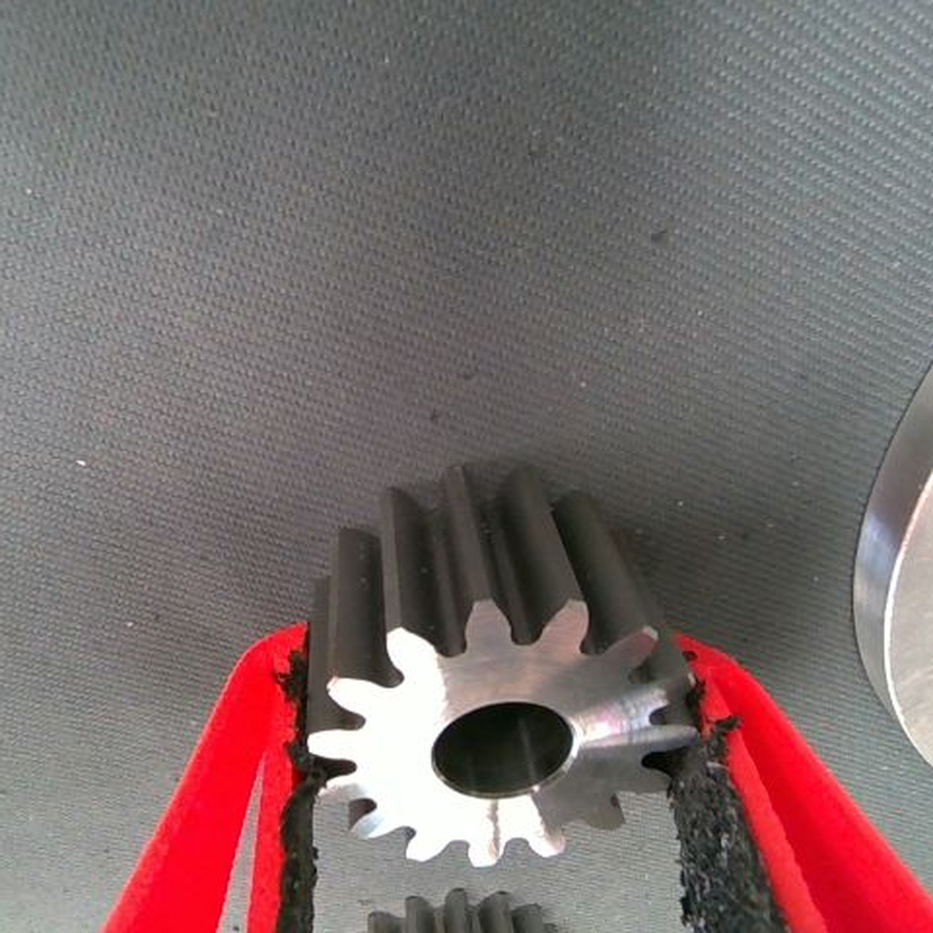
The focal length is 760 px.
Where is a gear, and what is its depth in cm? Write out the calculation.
Location: (500, 669)
Opposite edges: (309, 729), (654, 609)
Size in the image = √((654 - 309)² + (729 - 609)²) = 365 px
Real size ≈ 3.7 cm
Depth = focal length × real size / size in the image = 760 × 3.7 / 365 = 7.7 cm
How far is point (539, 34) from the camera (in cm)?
6.6
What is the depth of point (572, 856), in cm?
13.4
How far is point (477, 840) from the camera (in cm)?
8.5
